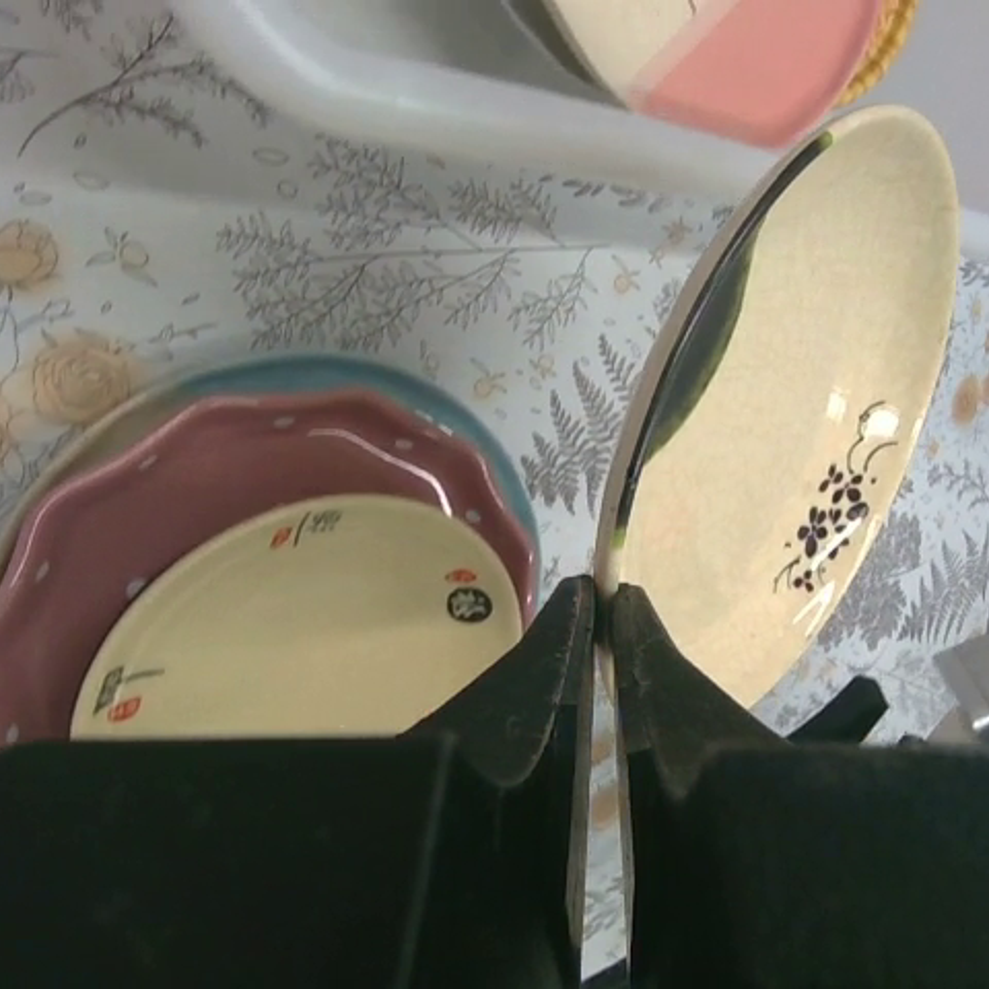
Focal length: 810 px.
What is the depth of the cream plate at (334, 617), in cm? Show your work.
Actual size ≈ 13.5 cm
Opposite edges: (125, 617), (520, 613)
Size in pixels = √((520 - 125)² + (617 - 613)²) = 395 px
Depth = focal length · actual size / size in pixels = 810 · 13.5 / 395 = 27.7 cm
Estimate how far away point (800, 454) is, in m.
0.223
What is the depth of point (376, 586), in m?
0.280
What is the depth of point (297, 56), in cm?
16.1
